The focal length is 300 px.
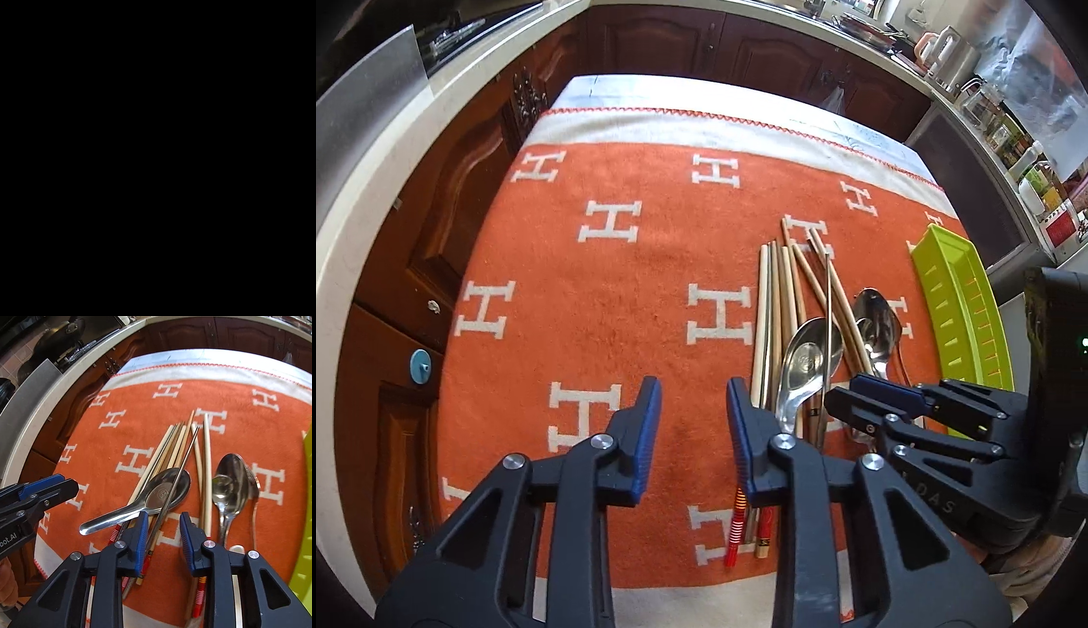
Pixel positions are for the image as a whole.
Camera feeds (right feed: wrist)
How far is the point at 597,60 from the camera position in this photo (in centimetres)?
56.7

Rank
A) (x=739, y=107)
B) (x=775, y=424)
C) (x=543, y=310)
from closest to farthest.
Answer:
(x=775, y=424) → (x=543, y=310) → (x=739, y=107)

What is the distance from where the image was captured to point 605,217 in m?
0.223

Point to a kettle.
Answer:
[950,47]

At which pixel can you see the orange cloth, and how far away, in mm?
[615, 291], 202 mm

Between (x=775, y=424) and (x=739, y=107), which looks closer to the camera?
(x=775, y=424)

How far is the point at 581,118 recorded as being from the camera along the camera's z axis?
10.54 inches

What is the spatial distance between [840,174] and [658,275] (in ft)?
0.881

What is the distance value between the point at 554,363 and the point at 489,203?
0.314 meters

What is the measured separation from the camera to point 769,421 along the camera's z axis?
0.302 ft

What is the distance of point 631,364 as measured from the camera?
186 millimetres

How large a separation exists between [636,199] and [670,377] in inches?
5.95

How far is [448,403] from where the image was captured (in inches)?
5.72

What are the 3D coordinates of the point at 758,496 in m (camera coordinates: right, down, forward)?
(0.015, 0.048, 0.067)

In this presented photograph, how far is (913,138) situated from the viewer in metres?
0.726

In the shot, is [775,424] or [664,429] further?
[664,429]

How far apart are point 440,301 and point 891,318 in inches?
18.03

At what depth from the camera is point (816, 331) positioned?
201 mm

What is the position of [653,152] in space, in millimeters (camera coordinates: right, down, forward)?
(-47, -161, 264)
